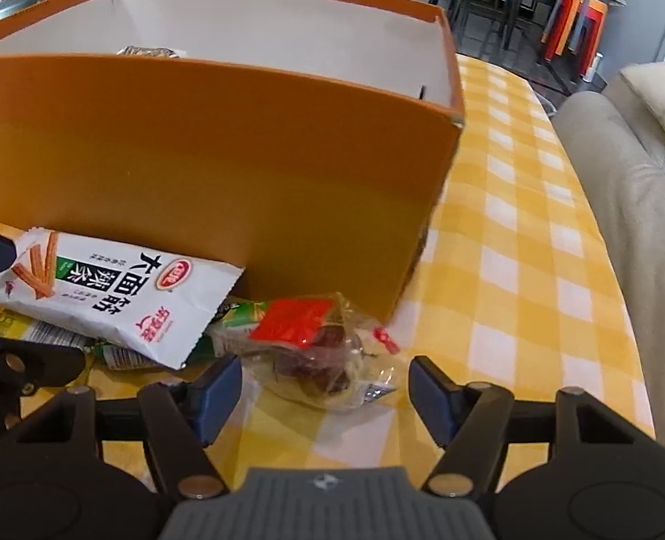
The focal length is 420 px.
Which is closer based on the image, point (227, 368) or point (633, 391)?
point (227, 368)

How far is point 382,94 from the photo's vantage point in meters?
0.121

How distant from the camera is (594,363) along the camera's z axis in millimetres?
201

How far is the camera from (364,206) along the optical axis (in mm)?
150

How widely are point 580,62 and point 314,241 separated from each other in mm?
2741

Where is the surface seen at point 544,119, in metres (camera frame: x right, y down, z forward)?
(0.252, -0.178, 0.440)

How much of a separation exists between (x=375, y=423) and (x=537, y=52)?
3.083 meters

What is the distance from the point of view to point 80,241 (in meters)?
0.185

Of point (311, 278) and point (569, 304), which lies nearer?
point (311, 278)

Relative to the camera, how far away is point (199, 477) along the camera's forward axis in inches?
2.29

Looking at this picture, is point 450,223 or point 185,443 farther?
point 450,223

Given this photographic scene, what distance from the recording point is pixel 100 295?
0.514 ft

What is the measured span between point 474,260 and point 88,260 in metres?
0.208

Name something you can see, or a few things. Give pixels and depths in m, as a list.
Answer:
- checked tablecloth [521,244]: 0.262 m
- white spicy-strip packet [117,295]: 0.158 m
- green packet [249,311]: 0.165 m
- orange box [197,164]: 0.151 m
- red label [292,322]: 0.152 m

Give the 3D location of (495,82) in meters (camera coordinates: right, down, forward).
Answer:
(0.212, -0.243, 0.488)

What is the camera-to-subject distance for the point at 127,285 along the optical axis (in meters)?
0.165

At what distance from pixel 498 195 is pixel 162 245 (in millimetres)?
233

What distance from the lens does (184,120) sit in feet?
0.454
